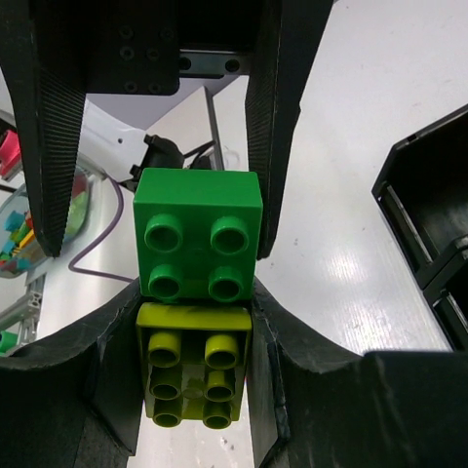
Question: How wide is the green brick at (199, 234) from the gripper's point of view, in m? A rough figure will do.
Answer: 0.03 meters

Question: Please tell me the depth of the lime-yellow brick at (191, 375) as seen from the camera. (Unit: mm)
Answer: 117 millimeters

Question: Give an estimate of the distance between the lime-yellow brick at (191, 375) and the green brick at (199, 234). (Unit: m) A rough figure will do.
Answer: 0.05 meters

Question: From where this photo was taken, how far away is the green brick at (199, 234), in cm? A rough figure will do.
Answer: 10 centimeters

